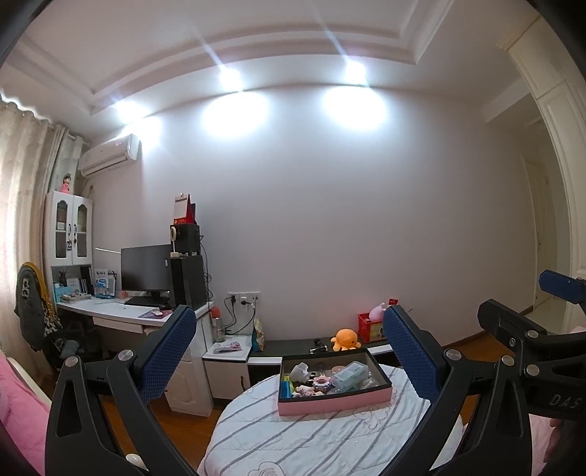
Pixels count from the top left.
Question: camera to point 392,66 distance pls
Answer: It's 1.36 m away.

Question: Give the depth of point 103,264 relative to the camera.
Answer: The depth is 1.67 m.

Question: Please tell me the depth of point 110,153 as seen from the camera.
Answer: It's about 1.54 m away.

